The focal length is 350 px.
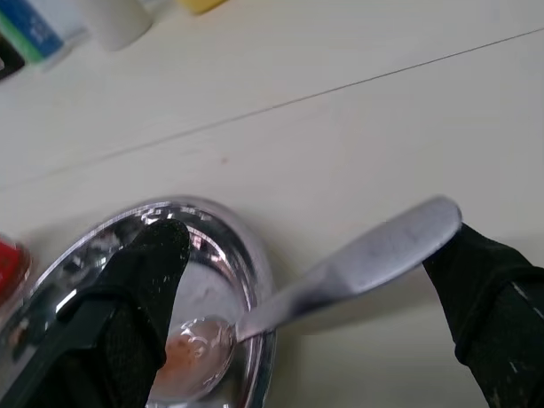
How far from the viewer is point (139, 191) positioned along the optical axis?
0.243 metres

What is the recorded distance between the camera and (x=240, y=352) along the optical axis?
13.0cm

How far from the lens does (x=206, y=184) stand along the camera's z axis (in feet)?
0.713

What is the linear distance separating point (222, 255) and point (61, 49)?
0.569m

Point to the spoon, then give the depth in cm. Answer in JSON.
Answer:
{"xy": [330, 277], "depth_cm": 9.3}

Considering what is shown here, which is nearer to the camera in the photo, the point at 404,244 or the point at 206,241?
the point at 404,244

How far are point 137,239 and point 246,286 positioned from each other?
51 mm

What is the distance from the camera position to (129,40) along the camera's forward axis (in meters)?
0.453

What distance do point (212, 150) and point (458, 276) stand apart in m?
0.187

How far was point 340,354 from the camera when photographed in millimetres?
118

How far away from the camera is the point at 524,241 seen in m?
0.120

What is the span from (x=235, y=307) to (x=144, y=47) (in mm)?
400

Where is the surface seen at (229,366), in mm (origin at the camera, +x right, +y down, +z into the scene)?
(-16, 60, 128)

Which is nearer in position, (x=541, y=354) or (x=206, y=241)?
(x=541, y=354)

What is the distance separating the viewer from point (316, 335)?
5.03 inches

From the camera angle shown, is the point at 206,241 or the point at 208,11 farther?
the point at 208,11

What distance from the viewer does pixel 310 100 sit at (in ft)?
0.750

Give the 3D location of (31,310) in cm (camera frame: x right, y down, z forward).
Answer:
(-13.0, 5.8, 18.5)
